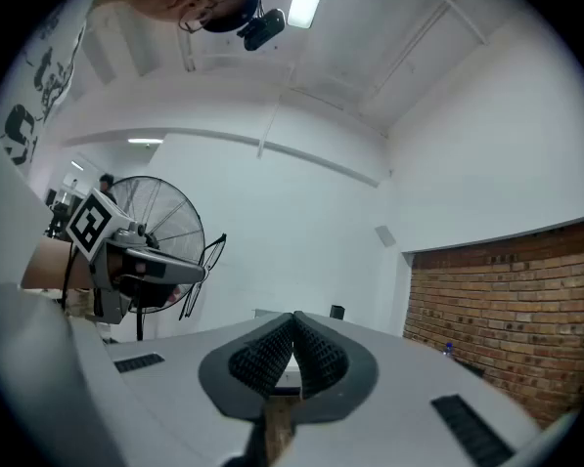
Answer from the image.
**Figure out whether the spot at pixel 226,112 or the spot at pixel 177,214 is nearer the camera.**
The spot at pixel 177,214.

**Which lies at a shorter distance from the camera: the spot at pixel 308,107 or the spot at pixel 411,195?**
The spot at pixel 411,195.

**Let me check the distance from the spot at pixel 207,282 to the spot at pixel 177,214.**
Approx. 2.0 ft.

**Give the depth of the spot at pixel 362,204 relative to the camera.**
Approx. 4.8 ft.

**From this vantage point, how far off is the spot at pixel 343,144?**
Approx. 5.0 ft.

